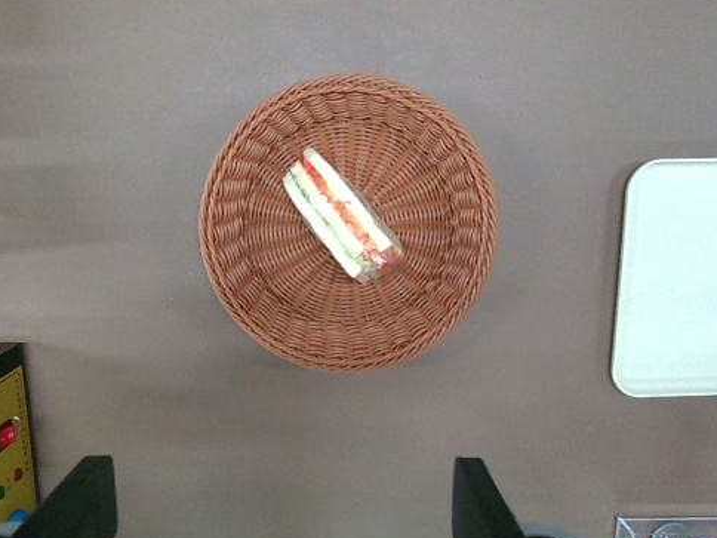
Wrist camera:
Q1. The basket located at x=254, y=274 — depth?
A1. That's 0.609 m.

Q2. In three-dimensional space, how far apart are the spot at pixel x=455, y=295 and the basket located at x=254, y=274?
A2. I'd say 0.212 m.

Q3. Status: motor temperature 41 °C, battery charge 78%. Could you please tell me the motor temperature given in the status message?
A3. 41 °C

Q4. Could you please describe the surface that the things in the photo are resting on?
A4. They are resting on a plain, smooth grey surface.

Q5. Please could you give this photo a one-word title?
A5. Lunch

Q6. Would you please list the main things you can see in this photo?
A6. I can see a wrapped sandwich in a round wicker basket, a white tray, part of a yellow and black object, a clear item at the edge, and two dark gripper fingers.

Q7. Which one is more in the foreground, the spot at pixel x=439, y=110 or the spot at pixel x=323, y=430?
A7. Looks like the spot at pixel x=439, y=110.

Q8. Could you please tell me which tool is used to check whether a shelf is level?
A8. A spirit level

